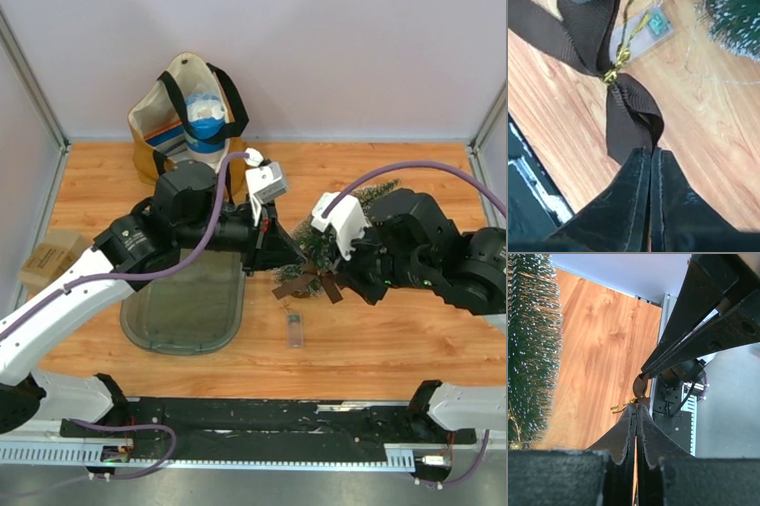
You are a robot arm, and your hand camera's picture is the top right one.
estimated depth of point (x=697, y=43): 46 cm
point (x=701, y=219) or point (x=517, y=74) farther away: Point (x=517, y=74)
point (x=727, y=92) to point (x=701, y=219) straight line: 40 cm
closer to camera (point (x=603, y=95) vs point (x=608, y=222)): Point (x=608, y=222)
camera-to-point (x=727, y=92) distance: 47 cm
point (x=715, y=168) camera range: 48 cm
